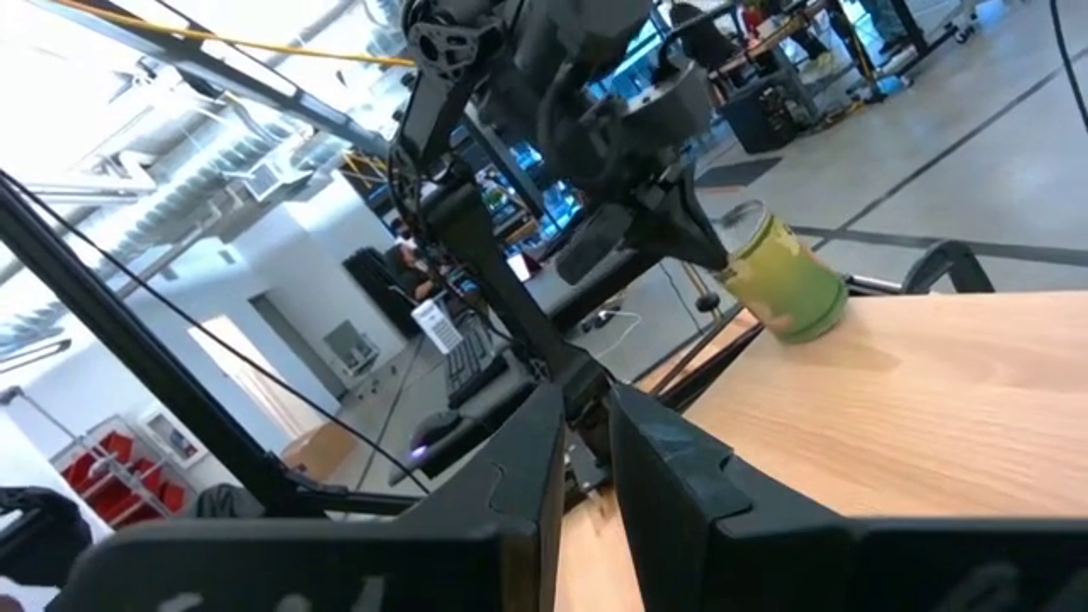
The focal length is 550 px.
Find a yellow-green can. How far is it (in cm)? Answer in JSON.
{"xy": [779, 281], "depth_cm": 40.7}
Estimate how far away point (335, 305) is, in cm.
501.0
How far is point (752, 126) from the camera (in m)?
4.75
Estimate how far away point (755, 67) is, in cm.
458.1
